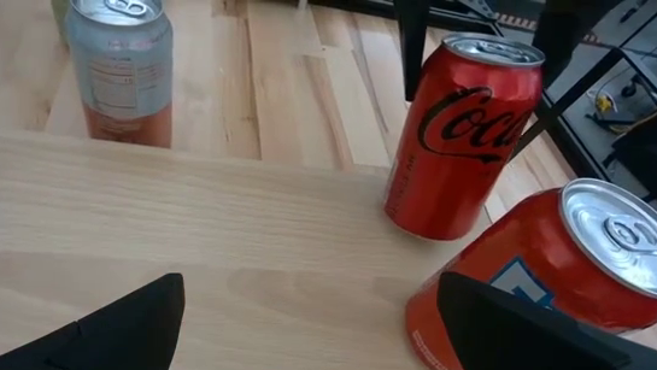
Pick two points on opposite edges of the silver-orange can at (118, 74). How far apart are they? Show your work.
True size ~ 6.3 cm
Endpoints: (76, 74), (172, 74)
Size in pixels = 172 - 76 = 96 px
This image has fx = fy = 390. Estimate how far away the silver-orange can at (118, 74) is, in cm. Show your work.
Distance from the camera = focal length * true size / size in pixels = 390 * 6.3 / 96 = 25.6 cm
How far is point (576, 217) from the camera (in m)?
0.161
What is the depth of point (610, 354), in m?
0.060
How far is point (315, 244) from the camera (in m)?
0.275
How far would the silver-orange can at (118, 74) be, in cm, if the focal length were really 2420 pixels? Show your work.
Distance from the camera = focal length * true size / size in pixels = 2420 * 6.3 / 96 = 158.8 cm
